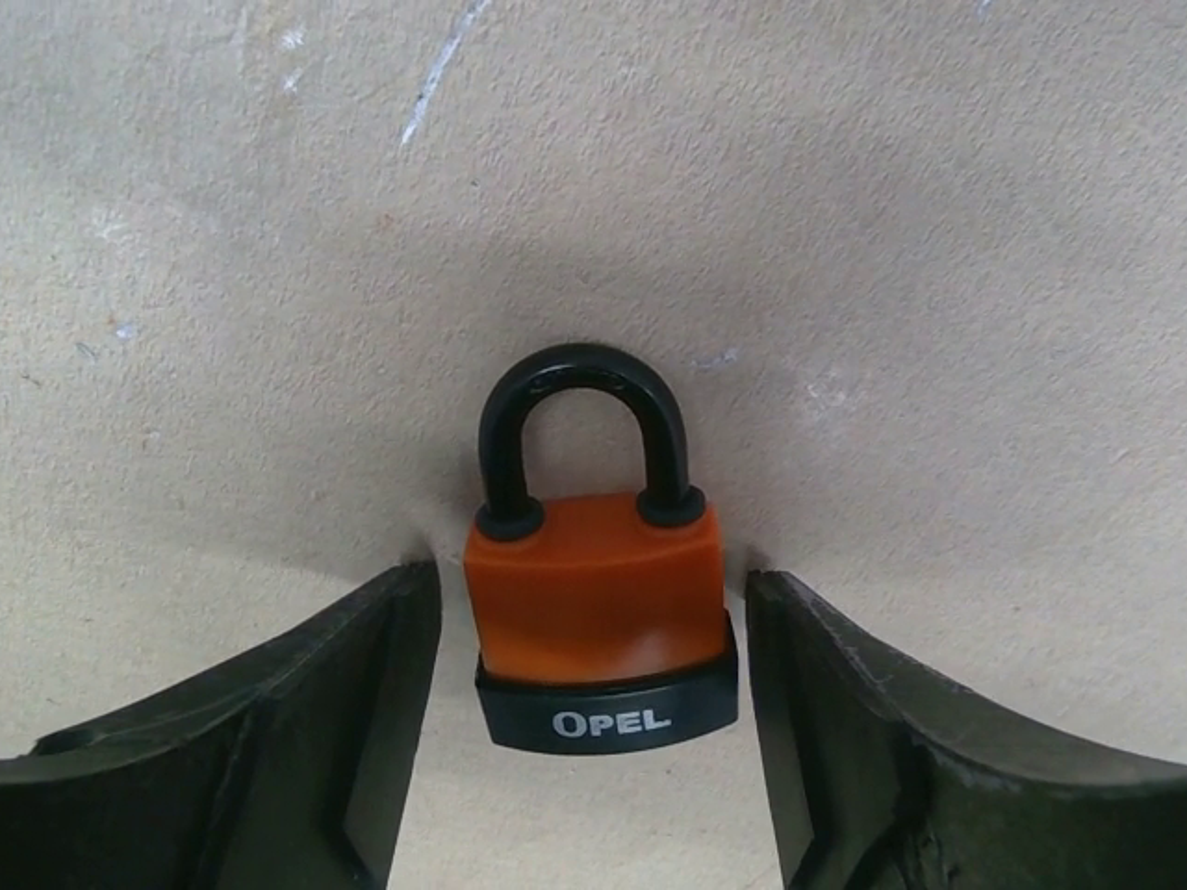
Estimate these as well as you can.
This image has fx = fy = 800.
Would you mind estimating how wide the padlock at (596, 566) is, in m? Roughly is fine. 0.04
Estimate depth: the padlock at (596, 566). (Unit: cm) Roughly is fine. 12
